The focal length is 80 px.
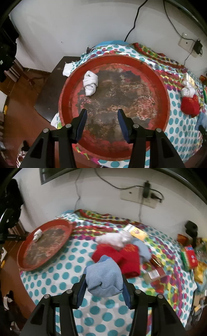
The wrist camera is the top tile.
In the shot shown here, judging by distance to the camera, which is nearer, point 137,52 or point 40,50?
point 137,52

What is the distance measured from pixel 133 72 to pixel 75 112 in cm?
24.0

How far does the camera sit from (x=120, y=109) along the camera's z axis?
113mm

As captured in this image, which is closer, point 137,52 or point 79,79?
point 79,79

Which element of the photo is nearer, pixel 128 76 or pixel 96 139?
pixel 96 139

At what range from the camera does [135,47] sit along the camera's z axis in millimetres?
326

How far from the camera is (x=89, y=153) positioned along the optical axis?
0.431 ft

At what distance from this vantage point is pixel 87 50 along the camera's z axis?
15.89 inches

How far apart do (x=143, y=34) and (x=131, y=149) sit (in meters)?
0.455

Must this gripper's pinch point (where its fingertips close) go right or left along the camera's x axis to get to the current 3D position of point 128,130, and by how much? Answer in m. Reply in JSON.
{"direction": "right", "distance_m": 0.027}

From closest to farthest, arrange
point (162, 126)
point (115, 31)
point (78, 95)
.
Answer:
point (162, 126), point (78, 95), point (115, 31)

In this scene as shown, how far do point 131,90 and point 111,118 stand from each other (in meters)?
0.106

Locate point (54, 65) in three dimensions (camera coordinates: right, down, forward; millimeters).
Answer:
(-570, -287, 796)

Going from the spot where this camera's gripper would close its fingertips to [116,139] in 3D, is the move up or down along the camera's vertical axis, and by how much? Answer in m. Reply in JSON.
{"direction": "down", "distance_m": 0.098}

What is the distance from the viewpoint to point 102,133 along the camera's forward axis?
0.614ft

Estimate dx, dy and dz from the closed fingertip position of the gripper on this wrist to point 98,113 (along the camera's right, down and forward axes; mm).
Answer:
(-10, 34, 83)

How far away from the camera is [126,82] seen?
25.5 centimetres

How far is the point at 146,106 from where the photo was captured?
211mm

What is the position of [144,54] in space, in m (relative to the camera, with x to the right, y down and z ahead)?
(0.210, -0.170, 0.324)

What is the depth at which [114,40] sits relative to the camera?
36.6cm

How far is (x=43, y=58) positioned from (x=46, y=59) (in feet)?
0.240

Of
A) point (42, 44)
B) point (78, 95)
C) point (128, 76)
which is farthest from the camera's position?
point (42, 44)

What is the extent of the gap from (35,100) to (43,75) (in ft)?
1.554

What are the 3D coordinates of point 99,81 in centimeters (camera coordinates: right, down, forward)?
(-0.7, -2.7, 26.4)

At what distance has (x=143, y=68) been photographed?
25.4 cm

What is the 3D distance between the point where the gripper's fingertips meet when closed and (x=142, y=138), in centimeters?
8.5

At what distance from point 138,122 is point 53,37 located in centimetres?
72.3
